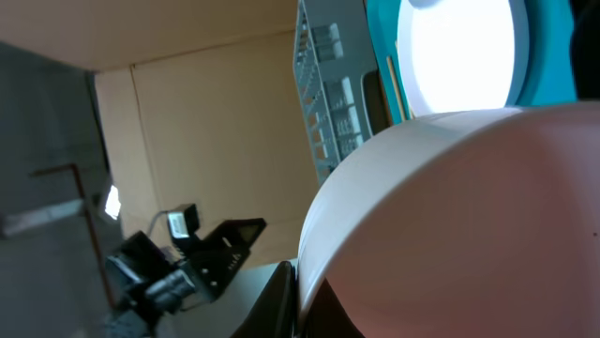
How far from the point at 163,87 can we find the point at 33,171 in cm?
205.0

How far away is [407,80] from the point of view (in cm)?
37.9

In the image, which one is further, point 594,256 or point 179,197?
point 179,197

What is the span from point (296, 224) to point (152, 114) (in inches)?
25.24

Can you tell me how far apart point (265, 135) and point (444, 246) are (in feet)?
3.210

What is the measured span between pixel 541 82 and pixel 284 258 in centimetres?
98.9

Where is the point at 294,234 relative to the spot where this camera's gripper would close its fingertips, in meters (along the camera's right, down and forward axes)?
(-0.008, 0.205, 1.005)

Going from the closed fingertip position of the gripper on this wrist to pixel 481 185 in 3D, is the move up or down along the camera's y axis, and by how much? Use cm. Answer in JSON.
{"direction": "up", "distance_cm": 2.8}

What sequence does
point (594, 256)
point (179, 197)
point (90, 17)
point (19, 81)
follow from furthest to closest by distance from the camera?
1. point (19, 81)
2. point (179, 197)
3. point (90, 17)
4. point (594, 256)

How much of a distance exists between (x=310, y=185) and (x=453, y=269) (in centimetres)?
96.3

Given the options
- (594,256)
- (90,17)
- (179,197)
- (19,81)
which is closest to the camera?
(594,256)

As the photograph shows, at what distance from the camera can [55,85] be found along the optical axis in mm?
2428

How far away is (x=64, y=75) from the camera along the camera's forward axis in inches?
96.86

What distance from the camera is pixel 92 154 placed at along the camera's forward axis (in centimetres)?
257.2

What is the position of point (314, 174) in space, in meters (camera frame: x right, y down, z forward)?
(0.062, 0.023, 1.098)

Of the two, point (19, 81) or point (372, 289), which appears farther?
point (19, 81)

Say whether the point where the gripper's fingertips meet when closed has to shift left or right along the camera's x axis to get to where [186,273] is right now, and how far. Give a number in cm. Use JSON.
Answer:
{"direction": "left", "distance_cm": 15.1}

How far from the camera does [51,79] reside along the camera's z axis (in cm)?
241.0

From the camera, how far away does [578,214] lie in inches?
4.49

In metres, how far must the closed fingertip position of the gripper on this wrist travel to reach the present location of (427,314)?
0.079

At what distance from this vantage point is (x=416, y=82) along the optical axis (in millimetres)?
373

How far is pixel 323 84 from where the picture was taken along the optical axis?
533 mm

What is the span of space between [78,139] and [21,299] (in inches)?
49.81

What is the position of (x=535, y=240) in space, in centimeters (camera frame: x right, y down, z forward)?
(9.9, 3.0, 12.5)

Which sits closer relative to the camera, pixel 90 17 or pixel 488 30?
pixel 488 30

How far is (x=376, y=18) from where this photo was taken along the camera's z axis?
1.514ft

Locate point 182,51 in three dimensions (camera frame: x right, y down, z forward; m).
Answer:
(-0.386, -0.391, 1.015)
